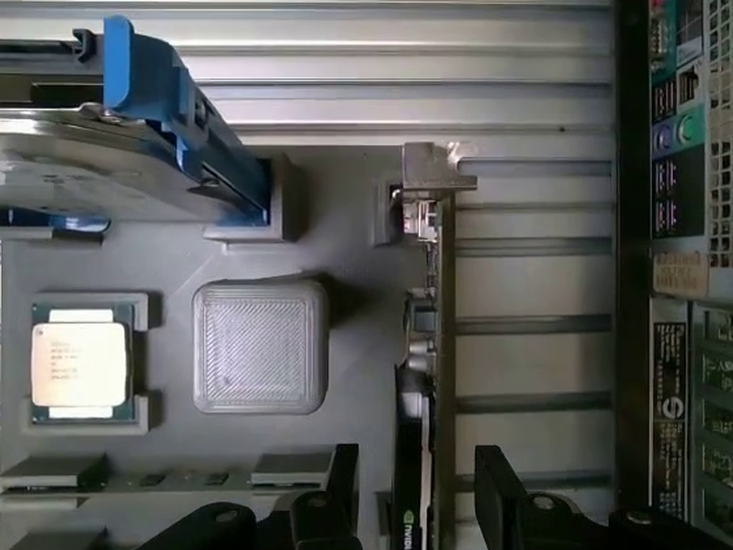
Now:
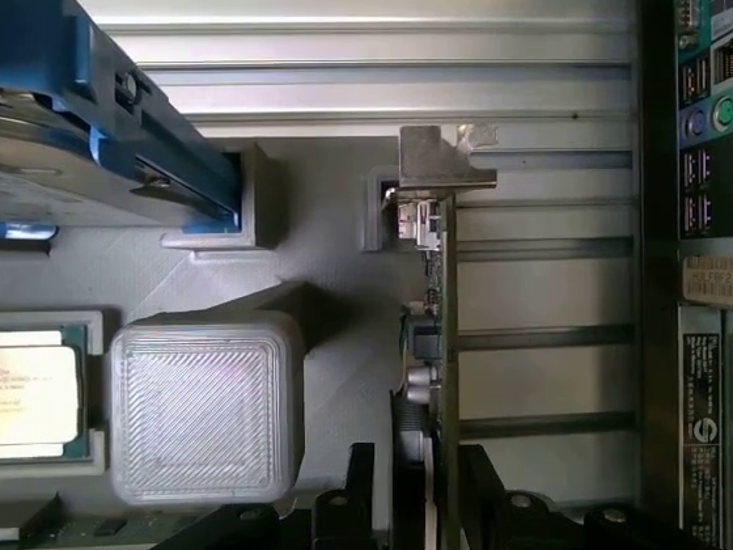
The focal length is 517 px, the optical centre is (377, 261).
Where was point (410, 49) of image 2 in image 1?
[417, 69]
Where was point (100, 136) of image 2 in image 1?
[184, 148]
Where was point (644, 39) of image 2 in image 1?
[622, 63]
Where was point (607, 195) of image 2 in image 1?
[590, 200]
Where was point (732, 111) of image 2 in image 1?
[693, 128]
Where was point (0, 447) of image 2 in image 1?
[60, 408]
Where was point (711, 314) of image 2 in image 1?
[679, 306]
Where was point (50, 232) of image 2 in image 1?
[103, 225]
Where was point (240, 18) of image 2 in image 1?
[268, 41]
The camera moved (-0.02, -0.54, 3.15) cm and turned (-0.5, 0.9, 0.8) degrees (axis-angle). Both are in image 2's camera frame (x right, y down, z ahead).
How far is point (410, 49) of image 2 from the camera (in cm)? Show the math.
Same point in image 1: (417, 69)
Lens distortion: small
With the camera's turn undone = (417, 69) rotated by (0.5, -0.9, -0.8) degrees = (406, 64)
Shift in y = 64 - 49 = 15 px
Pixels from centre = 64 - 261 = -197 px
Depth = (focal length · move down - pixels from centre · move ahead) / shift = (517 · (-0.54) - (-197) · 3.15) / 15 = (-279.18 - (-620.55)) / 15 = 341.37 / 15 = 22.8 cm
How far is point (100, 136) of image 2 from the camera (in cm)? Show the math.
Same point in image 1: (184, 148)
Lens distortion: small
With the camera's turn undone = (184, 148) rotated by (0.5, -0.9, -0.8) degrees = (173, 145)
Shift in x = 173 - 100 = 73 px
Pixels from centre = 173 - 377 = -204 px
Depth = (focal length · move right - pixels from centre · move ahead) / shift = (517 · (-0.02) - (-204) · 3.15) / 73 = (-10.34 - (-642.6)) / 73 = 632.26 / 73 = 8.7 cm
